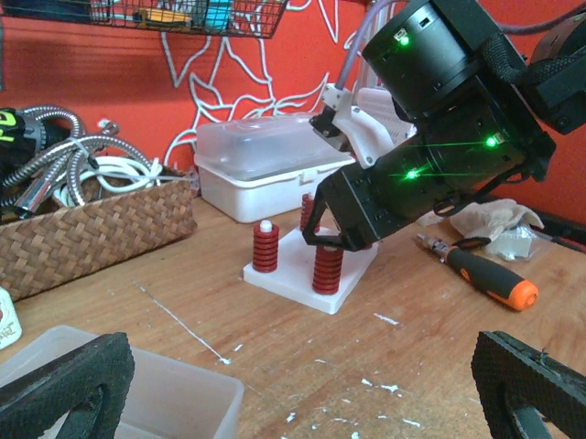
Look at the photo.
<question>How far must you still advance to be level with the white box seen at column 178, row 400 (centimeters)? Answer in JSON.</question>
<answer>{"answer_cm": 8.6}</answer>
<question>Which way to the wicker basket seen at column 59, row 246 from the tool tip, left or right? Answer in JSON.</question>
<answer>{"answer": "left"}</answer>
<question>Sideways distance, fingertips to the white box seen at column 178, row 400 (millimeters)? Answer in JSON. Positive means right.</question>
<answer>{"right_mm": -80}</answer>
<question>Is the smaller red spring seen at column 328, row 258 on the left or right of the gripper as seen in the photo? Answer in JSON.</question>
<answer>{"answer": "right"}</answer>
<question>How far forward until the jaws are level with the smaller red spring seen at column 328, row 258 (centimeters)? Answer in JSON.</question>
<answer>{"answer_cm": 24.9}</answer>
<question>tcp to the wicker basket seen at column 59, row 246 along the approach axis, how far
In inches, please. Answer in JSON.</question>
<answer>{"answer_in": 9.9}</answer>
